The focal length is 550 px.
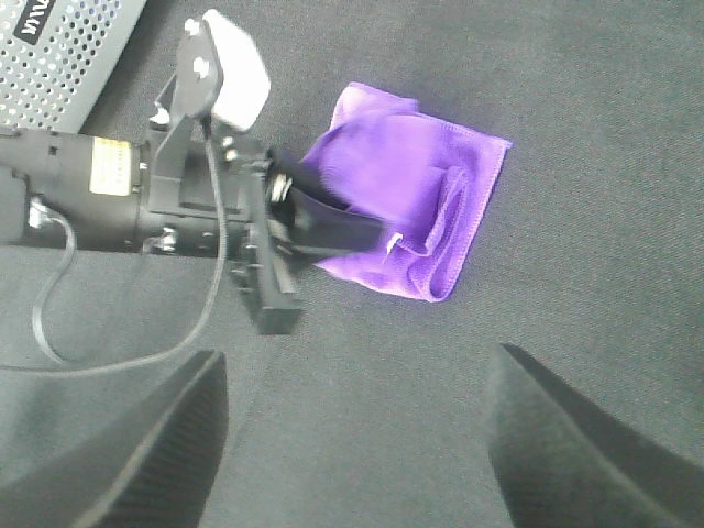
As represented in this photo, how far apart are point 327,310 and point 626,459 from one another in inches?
14.26

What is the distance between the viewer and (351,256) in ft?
1.366

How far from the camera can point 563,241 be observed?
387 mm

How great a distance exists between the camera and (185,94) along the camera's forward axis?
0.899 feet

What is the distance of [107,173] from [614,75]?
0.343 meters

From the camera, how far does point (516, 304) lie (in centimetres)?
38.9

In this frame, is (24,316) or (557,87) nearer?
(557,87)

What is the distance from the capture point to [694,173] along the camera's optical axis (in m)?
0.370

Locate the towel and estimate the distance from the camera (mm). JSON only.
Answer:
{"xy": [402, 182], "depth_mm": 404}

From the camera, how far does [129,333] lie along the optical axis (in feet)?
1.588

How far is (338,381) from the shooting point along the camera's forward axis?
1.375 ft

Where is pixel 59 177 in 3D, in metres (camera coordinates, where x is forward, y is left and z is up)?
(0.281, 0.148, 0.034)

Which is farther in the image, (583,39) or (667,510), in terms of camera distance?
(583,39)

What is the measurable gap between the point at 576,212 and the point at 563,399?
323mm

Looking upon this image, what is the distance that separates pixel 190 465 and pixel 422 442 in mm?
323

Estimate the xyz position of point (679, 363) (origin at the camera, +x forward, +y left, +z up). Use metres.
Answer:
(0.352, -0.207, -0.075)

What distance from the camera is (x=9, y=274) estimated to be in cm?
53.6

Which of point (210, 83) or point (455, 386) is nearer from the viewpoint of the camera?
point (210, 83)
